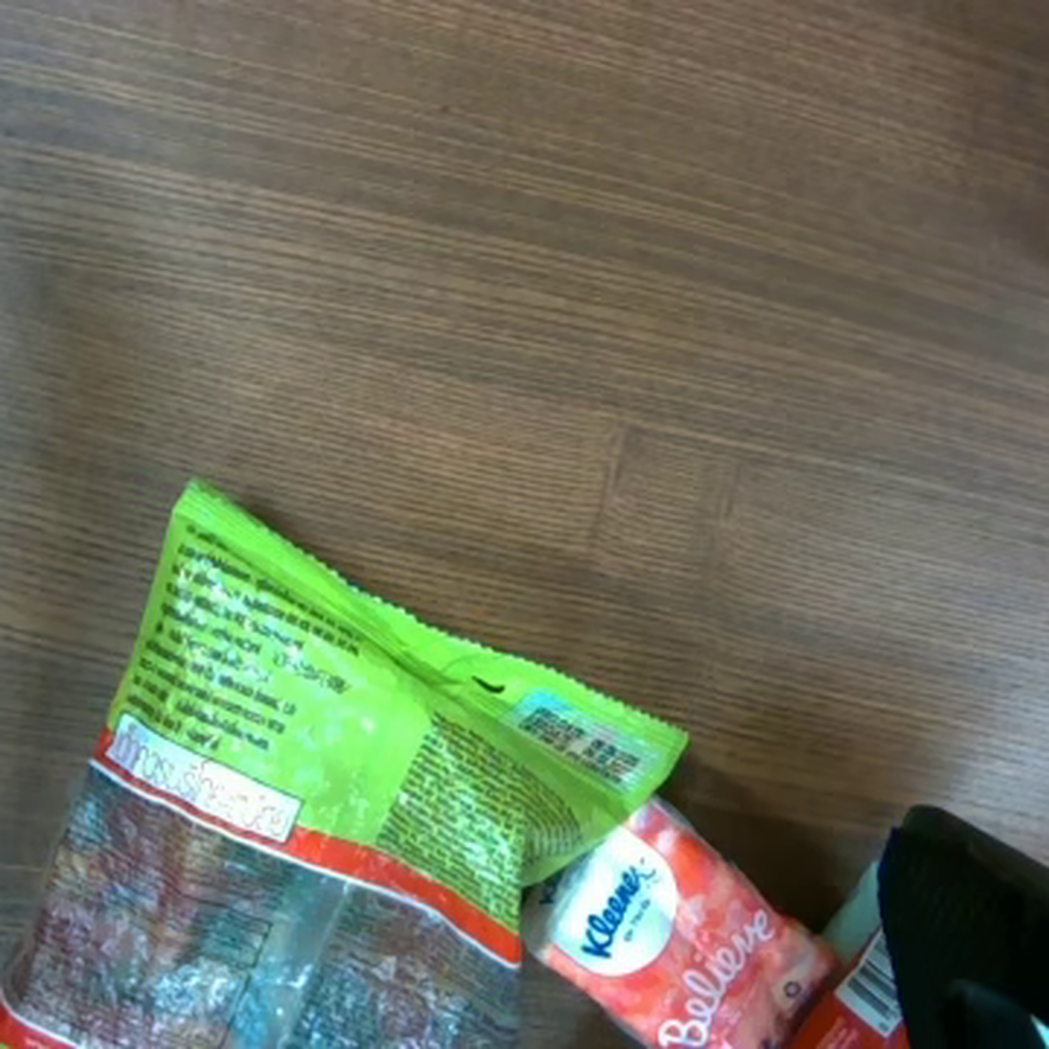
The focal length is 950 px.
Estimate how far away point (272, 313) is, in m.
0.262
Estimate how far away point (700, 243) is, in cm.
28.2
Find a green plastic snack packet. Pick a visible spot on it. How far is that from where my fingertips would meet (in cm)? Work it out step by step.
Where the fingertips would meet: at (407, 860), depth: about 9.5 cm
Green plastic snack packet: at (359, 773), depth: about 22.2 cm
Forward = object depth - fingertip depth = 22.2 - 9.5 = 12.7 cm
Right of the fingertips: about -1.2 cm
Down from the fingertips: about 2.4 cm
Distance = sqrt(forward^2 + right^2 + down^2) = sqrt(12.7^2 + (-1.2)^2 + 2.4^2) = 13.0 cm
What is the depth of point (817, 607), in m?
0.285
